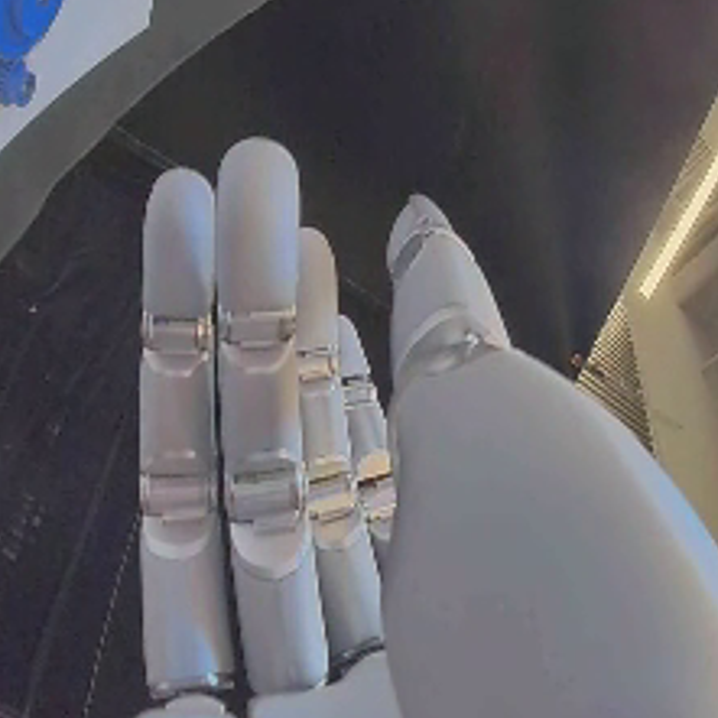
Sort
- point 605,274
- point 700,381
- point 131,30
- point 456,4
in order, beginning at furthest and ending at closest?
point 700,381
point 605,274
point 456,4
point 131,30

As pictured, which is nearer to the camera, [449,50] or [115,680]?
[115,680]

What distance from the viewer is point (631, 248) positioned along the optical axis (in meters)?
1.145

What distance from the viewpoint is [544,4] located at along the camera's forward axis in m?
0.832

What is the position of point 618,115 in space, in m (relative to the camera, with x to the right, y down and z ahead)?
(0.663, -0.541, 0.964)

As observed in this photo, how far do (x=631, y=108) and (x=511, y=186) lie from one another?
0.398 meters

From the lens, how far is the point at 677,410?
2.031 m

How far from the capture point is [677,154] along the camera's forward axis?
1.018m

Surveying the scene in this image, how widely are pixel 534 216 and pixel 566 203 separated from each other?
3.98 inches

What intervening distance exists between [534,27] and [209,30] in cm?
76.6

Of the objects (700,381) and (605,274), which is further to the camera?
(700,381)

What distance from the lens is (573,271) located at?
3.797 ft

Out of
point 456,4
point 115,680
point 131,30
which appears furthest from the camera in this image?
point 456,4

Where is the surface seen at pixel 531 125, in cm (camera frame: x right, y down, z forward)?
(40.0, -46.8, 96.1)

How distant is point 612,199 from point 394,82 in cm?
67.5

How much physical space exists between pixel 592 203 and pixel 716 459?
6.404 feet

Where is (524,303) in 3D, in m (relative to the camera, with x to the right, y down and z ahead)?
(0.465, -0.130, 1.179)

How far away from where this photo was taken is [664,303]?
2.576 meters

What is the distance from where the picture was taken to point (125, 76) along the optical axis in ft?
1.083

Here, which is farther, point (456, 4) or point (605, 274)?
point (605, 274)

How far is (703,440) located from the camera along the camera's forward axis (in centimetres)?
203.4

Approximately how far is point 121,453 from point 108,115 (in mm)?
499

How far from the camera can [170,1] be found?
33.8 cm
